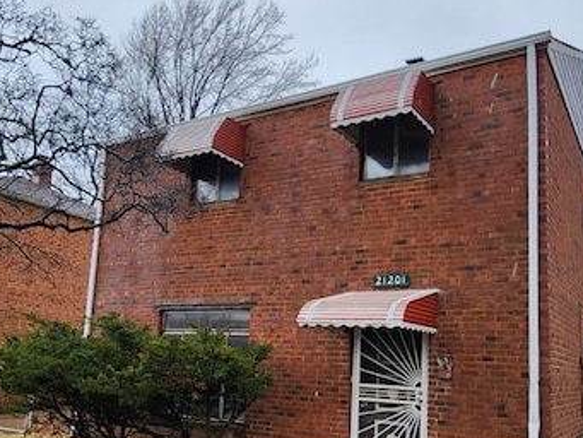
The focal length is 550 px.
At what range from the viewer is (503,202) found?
7.58 m

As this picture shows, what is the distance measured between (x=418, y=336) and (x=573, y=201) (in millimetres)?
4058

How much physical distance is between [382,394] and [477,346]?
1651mm

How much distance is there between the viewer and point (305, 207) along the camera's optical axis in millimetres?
9300

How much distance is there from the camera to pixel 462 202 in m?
7.89

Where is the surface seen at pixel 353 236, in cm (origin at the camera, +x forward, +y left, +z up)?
(867, -98, -30)

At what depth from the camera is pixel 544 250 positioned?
23.4 feet

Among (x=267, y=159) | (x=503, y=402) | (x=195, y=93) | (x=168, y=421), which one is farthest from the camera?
(x=195, y=93)

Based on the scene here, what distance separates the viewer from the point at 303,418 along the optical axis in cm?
840

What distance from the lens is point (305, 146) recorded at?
9.65 metres

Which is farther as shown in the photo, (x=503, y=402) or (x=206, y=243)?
(x=206, y=243)

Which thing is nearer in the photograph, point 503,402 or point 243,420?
point 503,402

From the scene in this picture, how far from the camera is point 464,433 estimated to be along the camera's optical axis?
7.04 metres

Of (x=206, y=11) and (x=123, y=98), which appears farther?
(x=206, y=11)

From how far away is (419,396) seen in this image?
25.2ft

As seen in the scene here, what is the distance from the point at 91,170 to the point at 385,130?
5.19 metres

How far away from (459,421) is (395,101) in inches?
176

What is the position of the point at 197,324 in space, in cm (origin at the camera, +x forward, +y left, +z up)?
(996, 172, -195)

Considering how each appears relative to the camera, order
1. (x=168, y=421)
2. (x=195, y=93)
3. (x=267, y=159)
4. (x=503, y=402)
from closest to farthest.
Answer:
(x=503, y=402), (x=168, y=421), (x=267, y=159), (x=195, y=93)

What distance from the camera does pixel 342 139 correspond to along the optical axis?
928 cm

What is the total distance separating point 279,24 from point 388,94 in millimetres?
17342

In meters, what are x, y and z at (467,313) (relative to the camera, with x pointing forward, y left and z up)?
(7.42, -2.43, -1.31)

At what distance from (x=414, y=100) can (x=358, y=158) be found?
1478 mm
